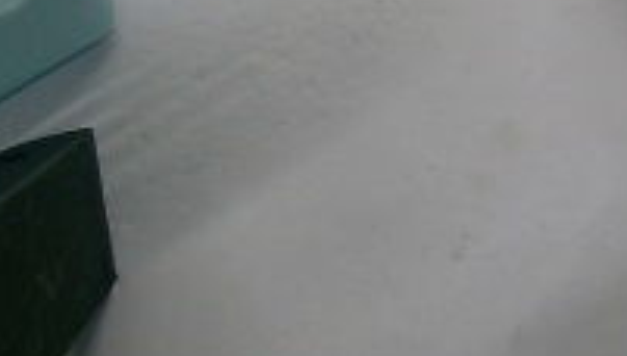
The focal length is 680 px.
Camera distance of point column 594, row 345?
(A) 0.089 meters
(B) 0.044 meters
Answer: (A)
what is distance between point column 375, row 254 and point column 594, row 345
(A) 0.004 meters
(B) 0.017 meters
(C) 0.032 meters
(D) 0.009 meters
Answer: (C)
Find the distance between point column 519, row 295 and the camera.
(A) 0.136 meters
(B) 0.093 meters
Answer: (B)
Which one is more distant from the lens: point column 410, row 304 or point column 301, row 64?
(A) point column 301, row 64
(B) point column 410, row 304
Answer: (A)
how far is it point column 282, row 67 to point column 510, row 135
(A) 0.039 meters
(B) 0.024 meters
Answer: (A)
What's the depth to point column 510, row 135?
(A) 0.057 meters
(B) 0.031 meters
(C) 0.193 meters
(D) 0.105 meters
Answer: (D)
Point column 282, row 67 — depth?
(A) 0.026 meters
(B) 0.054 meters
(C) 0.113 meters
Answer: (C)
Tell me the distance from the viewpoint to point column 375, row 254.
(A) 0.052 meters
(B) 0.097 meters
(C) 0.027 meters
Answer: (B)
